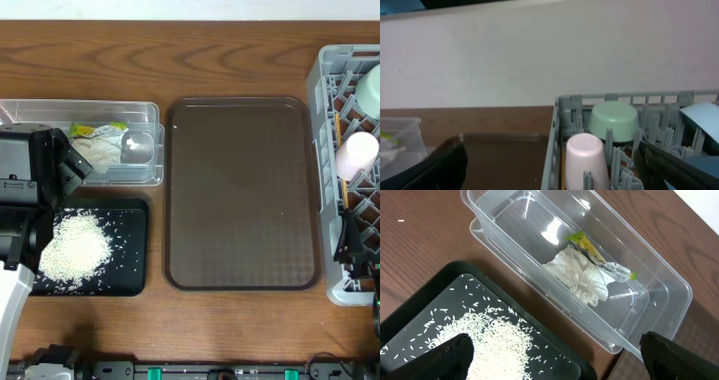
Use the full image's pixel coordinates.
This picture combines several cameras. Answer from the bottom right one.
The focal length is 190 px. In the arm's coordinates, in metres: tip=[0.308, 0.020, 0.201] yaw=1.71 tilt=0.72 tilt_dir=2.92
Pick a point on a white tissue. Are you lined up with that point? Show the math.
White tissue: at (580, 276)
Spot straight below the gripper: (514, 324)
Offset right in the picture ≈ 0.094 m
Offset up in the picture ≈ 0.075 m
Picture right, in the arm's axes = (cos(yaw), sin(yaw)) = (cos(1.71), sin(1.71)) = (-0.139, 0.990)
Picture up, in the arm's axes = (-sin(yaw), cos(yaw)) = (-0.990, -0.139)
Move = offset right * picture right + offset up * picture up = 0.094 * (-0.139, 0.990) + 0.075 * (-0.990, -0.139) = (-0.087, 0.083) m
New position = tip + move = (0.308, 0.020) + (-0.087, 0.083) = (0.221, 0.103) m
Length of the move = sqrt((-0.087)^2 + 0.083^2) = 0.120 m
Lined up (within 0.02 m)? 0.120 >= 0.02, so no
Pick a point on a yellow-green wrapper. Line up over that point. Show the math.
Yellow-green wrapper: at (591, 250)
Spot straight below the gripper: (514, 324)
Offset right in the picture ≈ 0.119 m
Offset up in the picture ≈ 0.122 m
Picture right, in the arm's axes = (cos(yaw), sin(yaw)) = (cos(1.71), sin(1.71)) = (-0.139, 0.990)
Picture up, in the arm's axes = (-sin(yaw), cos(yaw)) = (-0.990, -0.139)
Move = offset right * picture right + offset up * picture up = 0.119 * (-0.139, 0.990) + 0.122 * (-0.990, -0.139) = (-0.137, 0.101) m
New position = tip + move = (0.308, 0.020) + (-0.137, 0.101) = (0.171, 0.121) m
Length of the move = sqrt((-0.137)^2 + 0.101^2) = 0.170 m
Lined up to begin with (within 0.02 m)? 0.170 >= 0.02, so no
